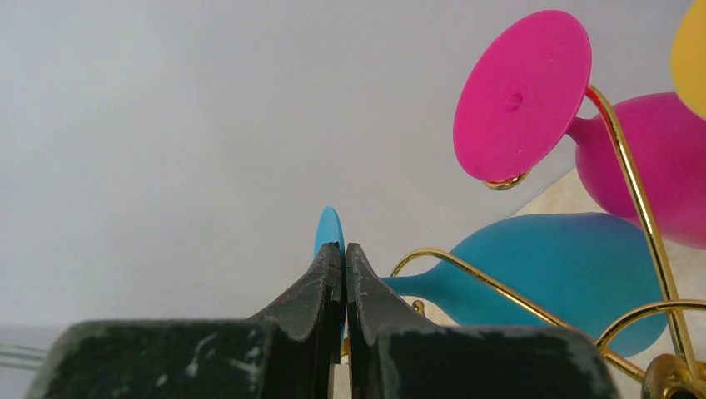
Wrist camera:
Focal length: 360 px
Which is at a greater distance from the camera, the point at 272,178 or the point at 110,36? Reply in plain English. My answer is the point at 272,178.
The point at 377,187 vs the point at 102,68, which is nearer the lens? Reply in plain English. The point at 102,68 is in front.
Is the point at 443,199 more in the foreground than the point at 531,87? No.
